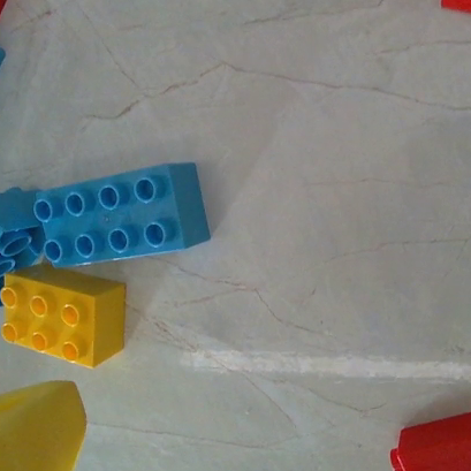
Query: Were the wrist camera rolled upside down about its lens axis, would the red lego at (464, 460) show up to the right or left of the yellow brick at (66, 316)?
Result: left
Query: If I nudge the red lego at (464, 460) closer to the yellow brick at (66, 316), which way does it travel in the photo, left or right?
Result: left
